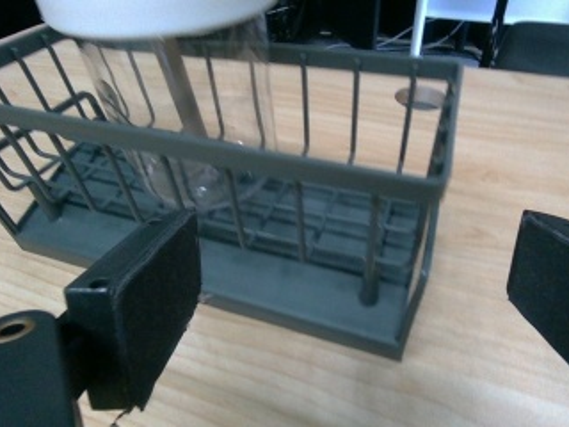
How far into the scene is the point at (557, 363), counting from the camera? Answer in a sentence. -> The scene depth at the point at (557, 363) is 17 cm.
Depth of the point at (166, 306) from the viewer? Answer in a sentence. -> The distance between the lens and the point at (166, 306) is 8 cm.
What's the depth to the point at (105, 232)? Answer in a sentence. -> By my estimate, the point at (105, 232) is 23 cm from the camera.
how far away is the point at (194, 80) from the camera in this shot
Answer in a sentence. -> From where the picture was taken, the point at (194, 80) is about 14 cm away.
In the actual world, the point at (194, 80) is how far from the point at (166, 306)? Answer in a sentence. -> Going straight from the point at (194, 80) to the point at (166, 306) covers 9 cm.
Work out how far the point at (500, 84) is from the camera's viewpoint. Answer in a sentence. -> By my estimate, the point at (500, 84) is 36 cm from the camera.
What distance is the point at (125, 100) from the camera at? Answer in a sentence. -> The distance from the camera to the point at (125, 100) is 15 cm.
